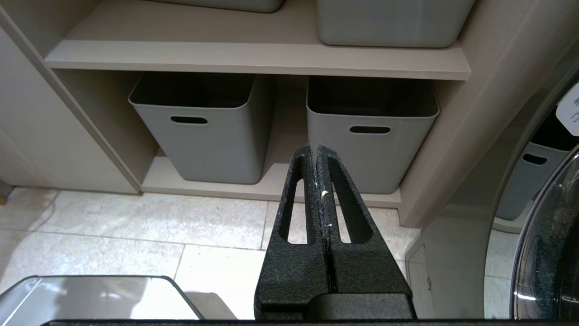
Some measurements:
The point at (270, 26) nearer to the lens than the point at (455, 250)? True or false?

False

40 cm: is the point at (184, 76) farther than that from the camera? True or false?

True

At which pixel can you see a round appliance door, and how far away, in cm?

(547, 253), 29 cm

